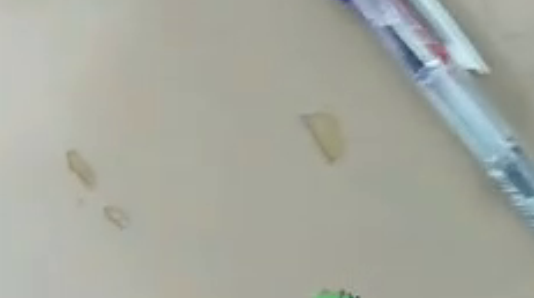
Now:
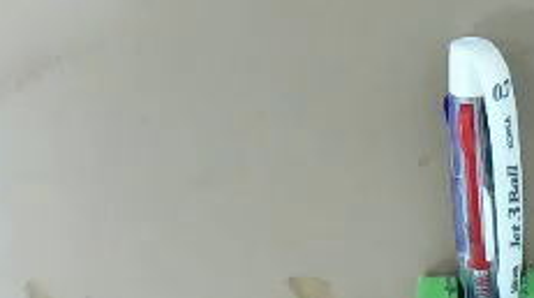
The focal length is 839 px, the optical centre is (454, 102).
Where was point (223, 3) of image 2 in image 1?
out of view
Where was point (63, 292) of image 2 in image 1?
[100, 157]
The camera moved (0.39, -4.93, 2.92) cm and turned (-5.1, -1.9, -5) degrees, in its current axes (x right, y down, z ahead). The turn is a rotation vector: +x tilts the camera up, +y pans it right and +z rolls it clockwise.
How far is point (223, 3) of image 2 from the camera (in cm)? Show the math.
Same point in image 1: out of view, so can't triangulate
Depth ≈ 13.5 cm
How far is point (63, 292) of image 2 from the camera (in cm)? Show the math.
Same point in image 1: (100, 157)
Lens distortion: too large to triangulate
Depth ≈ 15.6 cm
